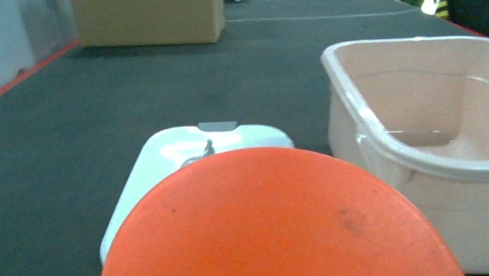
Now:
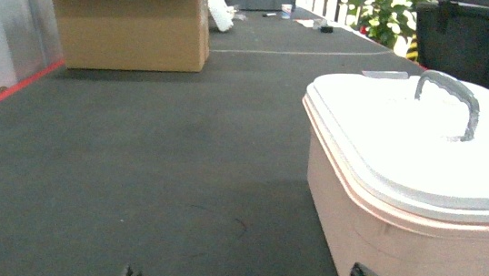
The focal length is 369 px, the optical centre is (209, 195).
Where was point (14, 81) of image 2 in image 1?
[32, 63]
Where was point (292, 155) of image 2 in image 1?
[313, 118]
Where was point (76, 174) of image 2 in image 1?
[97, 147]
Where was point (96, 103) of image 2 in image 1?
[114, 79]
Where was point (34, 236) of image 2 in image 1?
[60, 206]
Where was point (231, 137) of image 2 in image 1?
[250, 104]
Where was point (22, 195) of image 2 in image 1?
[46, 169]
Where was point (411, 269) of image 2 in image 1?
[439, 217]
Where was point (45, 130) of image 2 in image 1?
[65, 108]
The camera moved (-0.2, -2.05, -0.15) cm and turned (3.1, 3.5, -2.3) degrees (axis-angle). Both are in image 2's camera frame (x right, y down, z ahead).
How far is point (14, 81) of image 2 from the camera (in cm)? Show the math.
Same point in image 1: (32, 63)
Lens distortion: small
Without the rotation = (32, 63) rotated by (-3.1, -3.5, 2.3) degrees = (12, 74)
Parallax in y = 74 − 81 = -7 px, too small to triangulate
Estimated depth ≈ 107.4 cm
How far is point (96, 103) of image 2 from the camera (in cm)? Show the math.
Same point in image 1: (114, 79)
Lens distortion: small
Without the rotation = (114, 79) rotated by (-3.1, -3.5, 2.3) degrees = (96, 95)
Parallax in y = 95 − 103 = -8 px, too small to triangulate
Estimated depth ≈ 93.0 cm
